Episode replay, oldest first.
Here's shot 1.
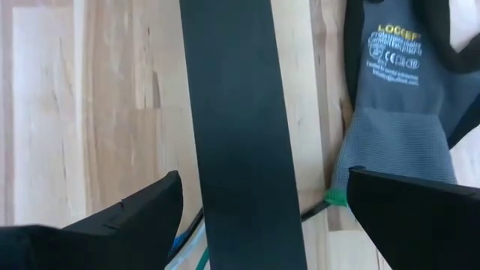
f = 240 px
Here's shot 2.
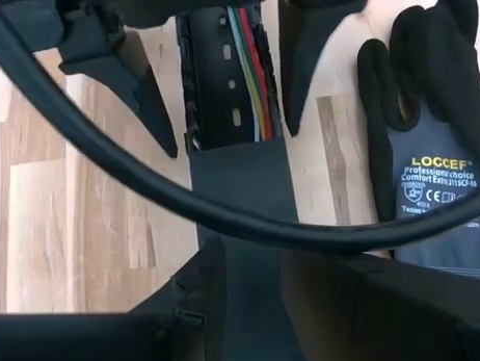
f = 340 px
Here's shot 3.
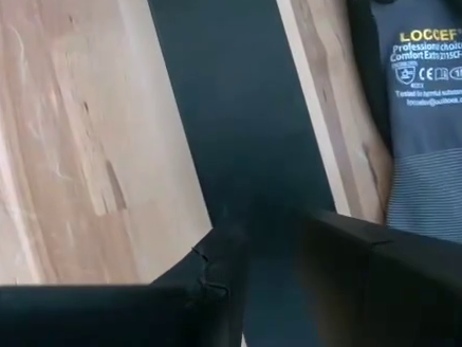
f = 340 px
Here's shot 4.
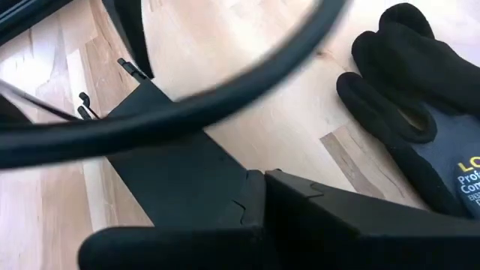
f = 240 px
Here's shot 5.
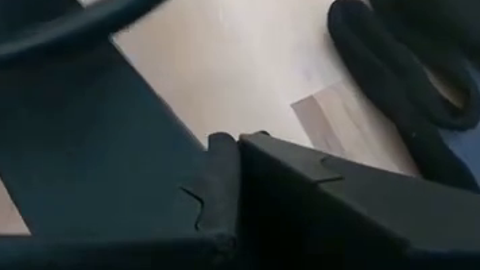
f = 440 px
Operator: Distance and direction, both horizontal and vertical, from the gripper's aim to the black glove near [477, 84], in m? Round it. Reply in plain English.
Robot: The offset is 0.08 m to the right and 0.00 m up.
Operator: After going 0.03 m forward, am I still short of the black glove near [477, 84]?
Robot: Yes.
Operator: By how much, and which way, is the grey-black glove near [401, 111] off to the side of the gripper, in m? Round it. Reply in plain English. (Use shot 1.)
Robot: Should be 0.10 m to the right.
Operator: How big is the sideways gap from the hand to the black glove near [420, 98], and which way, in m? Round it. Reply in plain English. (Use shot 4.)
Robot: That's 0.09 m to the right.
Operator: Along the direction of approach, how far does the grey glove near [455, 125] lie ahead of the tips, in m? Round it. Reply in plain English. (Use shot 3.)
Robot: About 0.07 m.
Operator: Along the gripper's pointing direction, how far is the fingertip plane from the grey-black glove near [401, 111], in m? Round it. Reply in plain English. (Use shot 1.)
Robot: Around 0.07 m to go.
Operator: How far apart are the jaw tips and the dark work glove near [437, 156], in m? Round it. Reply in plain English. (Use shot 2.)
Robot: The dark work glove near [437, 156] is 0.15 m away.
